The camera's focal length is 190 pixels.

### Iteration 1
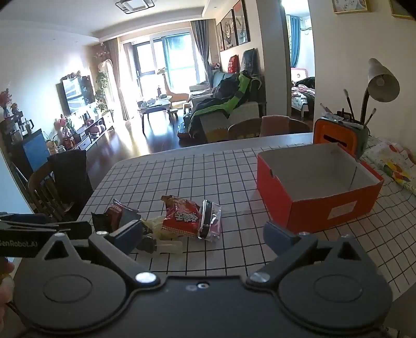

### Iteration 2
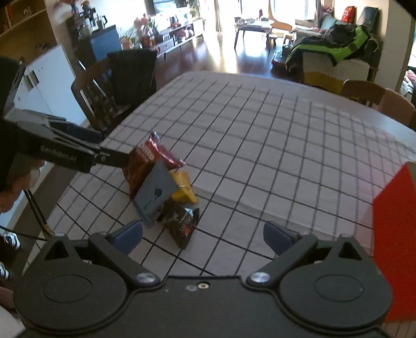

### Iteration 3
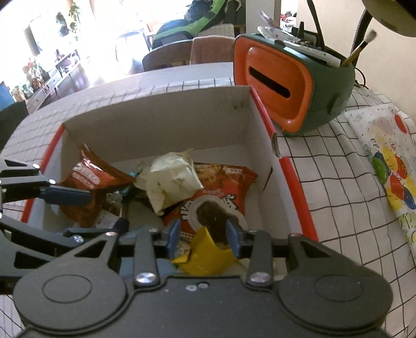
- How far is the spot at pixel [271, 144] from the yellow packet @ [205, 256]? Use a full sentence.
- The real-world distance between the spot at pixel [271, 144] and the yellow packet @ [205, 256] is approximately 12.2 cm.
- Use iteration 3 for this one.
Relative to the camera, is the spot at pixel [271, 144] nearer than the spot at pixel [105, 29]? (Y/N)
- Y
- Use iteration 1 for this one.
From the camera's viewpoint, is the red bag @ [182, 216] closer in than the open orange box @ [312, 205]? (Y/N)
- N
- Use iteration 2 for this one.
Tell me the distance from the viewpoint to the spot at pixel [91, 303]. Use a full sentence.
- The distance between the lens and the spot at pixel [91, 303] is 4.0 cm.
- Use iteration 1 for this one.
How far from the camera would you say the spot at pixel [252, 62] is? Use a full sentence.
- The z-distance from the camera to the spot at pixel [252, 62] is 208.8 cm.
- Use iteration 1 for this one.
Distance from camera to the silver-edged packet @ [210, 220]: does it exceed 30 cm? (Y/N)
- Y
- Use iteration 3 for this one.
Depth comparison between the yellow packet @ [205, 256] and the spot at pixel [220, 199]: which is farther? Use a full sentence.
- Between the yellow packet @ [205, 256] and the spot at pixel [220, 199], the object deeper in the scene is the spot at pixel [220, 199].
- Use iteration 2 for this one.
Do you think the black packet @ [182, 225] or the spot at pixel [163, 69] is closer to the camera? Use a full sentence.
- In the comparison between the black packet @ [182, 225] and the spot at pixel [163, 69], the closer to the camera is the black packet @ [182, 225].
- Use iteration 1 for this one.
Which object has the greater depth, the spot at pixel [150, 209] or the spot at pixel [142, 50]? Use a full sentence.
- Of the two, the spot at pixel [150, 209] and the spot at pixel [142, 50], the farther is the spot at pixel [142, 50].
